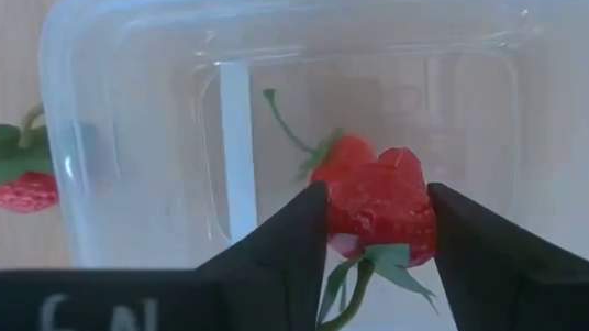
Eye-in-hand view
- Seen from the reverse side of a transparent slide of this photo, which side of the strawberry at 374,207 is the tupperware at 121,41 on: left or right? Format: JSON
- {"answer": "right"}
- One statement says the tupperware at 121,41 is right of the image centre; another says it is left. Which should be accepted, the second or the first? Format: JSON
- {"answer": "the second"}
